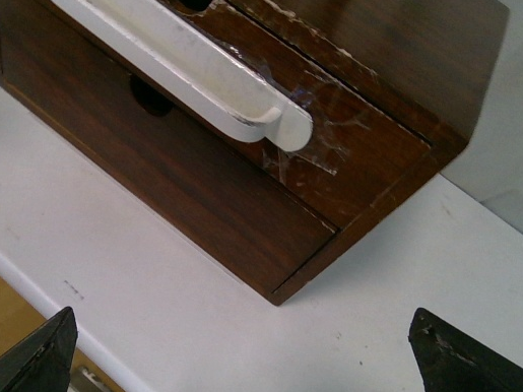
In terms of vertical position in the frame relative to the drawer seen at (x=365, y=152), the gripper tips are further down.
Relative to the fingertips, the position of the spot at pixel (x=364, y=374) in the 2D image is lower.
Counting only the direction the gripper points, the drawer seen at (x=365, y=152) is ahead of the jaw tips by 14 cm.
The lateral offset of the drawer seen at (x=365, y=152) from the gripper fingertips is 8 cm to the right.
